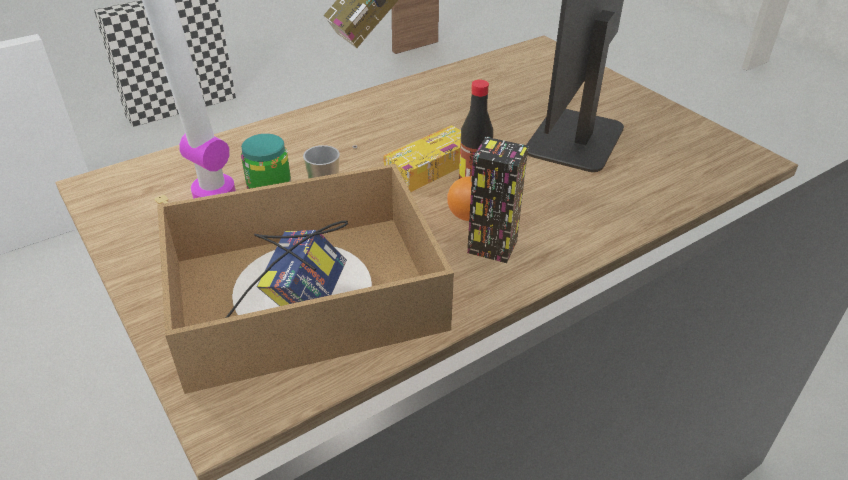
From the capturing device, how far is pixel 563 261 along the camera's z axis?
121.6cm

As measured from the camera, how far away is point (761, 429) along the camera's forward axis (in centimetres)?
164.4

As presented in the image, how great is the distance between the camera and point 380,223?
4.232 feet

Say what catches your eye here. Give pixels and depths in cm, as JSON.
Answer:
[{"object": "jar", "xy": [265, 161], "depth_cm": 123.9}, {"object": "monitor", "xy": [568, 75], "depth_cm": 126.6}]

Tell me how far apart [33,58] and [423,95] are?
135.8 centimetres

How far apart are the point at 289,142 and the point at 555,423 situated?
86.9cm

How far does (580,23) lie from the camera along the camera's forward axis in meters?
1.233

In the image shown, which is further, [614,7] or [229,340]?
[614,7]

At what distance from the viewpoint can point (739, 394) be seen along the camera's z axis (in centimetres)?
137.2

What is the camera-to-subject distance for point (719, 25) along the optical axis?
4131 mm

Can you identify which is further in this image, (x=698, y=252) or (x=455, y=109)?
(x=455, y=109)

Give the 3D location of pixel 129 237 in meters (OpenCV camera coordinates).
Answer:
(-0.527, -0.004, 1.258)

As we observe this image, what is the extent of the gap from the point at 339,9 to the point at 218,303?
2.235 ft

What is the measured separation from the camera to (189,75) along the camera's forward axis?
116.3cm

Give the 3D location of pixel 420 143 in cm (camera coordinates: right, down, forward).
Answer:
(-0.7, -19.4, 141.4)

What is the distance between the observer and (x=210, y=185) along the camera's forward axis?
4.280ft

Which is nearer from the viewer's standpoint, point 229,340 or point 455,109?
point 229,340

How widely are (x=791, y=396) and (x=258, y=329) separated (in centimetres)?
130.2
